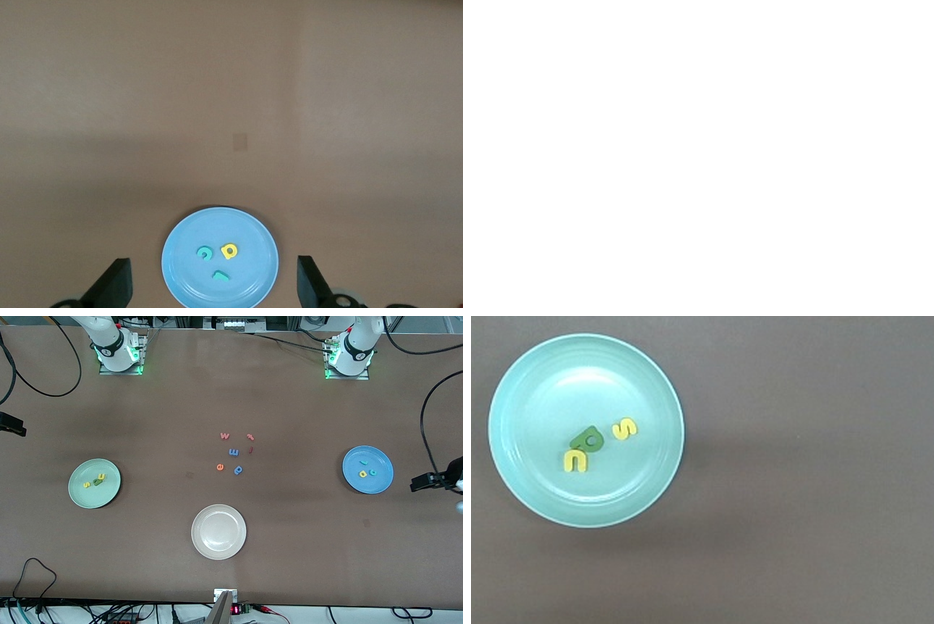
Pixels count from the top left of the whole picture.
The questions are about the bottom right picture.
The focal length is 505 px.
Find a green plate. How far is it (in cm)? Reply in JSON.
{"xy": [526, 388], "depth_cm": 51.6}
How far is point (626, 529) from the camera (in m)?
0.56
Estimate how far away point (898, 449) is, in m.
0.55
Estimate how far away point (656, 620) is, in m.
0.59
